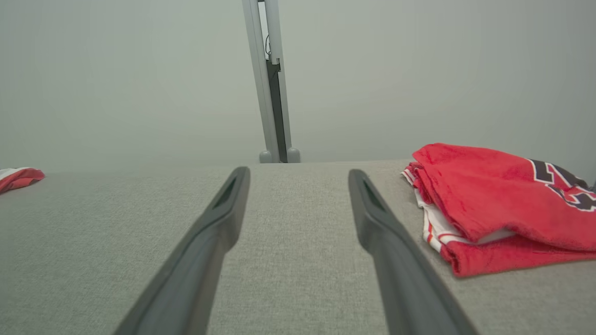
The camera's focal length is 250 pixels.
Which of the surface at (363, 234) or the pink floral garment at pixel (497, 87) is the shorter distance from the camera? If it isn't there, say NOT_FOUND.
NOT_FOUND

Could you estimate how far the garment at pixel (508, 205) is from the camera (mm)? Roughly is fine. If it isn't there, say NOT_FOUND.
227 mm.

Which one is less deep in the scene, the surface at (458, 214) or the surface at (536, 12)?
The surface at (458, 214).

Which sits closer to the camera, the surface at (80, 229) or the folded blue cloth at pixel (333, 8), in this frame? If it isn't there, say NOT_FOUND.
NOT_FOUND

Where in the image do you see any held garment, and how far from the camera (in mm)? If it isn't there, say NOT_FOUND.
NOT_FOUND

